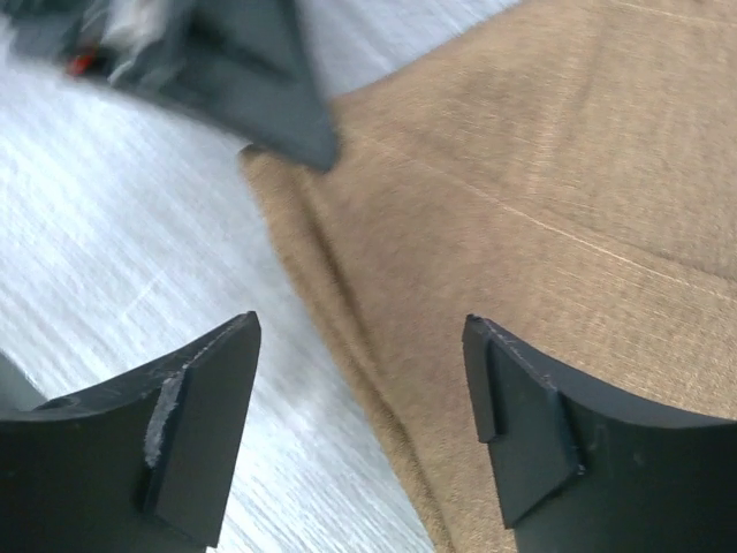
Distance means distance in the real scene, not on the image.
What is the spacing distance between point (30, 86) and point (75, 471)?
0.226 m

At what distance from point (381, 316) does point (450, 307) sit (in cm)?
3.2

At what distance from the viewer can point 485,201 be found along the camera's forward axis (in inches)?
8.27

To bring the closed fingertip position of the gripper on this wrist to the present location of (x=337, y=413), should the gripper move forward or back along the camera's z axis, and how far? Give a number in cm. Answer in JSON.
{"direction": "forward", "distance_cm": 5.7}

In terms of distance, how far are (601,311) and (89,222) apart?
242 mm

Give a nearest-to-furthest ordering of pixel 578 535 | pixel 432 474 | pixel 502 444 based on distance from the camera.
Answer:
pixel 578 535 < pixel 502 444 < pixel 432 474

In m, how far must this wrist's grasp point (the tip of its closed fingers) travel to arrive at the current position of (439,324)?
0.068

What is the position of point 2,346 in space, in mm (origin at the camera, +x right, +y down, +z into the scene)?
(-170, 33, 207)

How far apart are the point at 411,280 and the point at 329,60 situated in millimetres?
111

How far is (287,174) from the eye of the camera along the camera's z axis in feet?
0.628

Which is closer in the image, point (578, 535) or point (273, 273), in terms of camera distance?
point (578, 535)

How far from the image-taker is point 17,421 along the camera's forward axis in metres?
0.049

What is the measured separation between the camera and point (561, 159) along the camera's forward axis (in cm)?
21.1

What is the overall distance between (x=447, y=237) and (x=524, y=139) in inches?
2.33

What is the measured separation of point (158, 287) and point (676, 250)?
0.796 ft

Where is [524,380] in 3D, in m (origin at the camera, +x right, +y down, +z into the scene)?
(0.034, 0.023, 0.099)

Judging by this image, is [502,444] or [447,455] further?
[447,455]

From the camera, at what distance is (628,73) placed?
212 mm

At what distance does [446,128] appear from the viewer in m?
0.211

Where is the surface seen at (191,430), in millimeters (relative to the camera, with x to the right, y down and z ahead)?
(-38, 33, 96)

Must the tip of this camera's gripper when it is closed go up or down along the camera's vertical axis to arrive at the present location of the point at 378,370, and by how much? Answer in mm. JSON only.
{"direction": "down", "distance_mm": 25}

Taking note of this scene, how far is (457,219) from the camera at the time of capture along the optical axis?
0.688ft

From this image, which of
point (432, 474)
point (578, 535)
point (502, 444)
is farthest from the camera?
point (432, 474)

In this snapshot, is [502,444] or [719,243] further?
[719,243]

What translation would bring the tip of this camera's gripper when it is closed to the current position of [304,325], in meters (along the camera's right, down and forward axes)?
(-0.027, 0.005, 0.059)

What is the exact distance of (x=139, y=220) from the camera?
20.9 cm

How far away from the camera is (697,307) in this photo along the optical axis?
20.9cm
